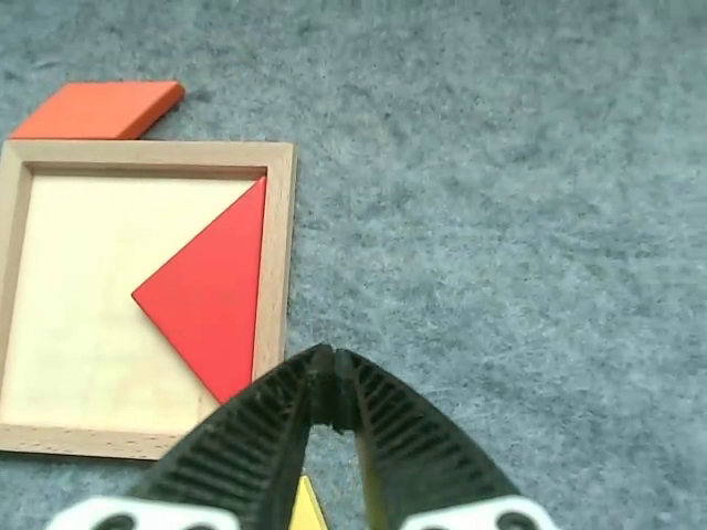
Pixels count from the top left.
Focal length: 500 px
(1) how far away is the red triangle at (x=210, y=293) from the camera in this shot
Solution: 7.4 inches
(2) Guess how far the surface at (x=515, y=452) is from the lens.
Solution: 7.0 inches
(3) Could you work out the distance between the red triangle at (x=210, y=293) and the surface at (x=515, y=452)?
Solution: 4.9 inches
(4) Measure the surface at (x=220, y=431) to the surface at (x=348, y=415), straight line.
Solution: 1.2 inches
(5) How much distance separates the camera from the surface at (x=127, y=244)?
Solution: 7.9 inches
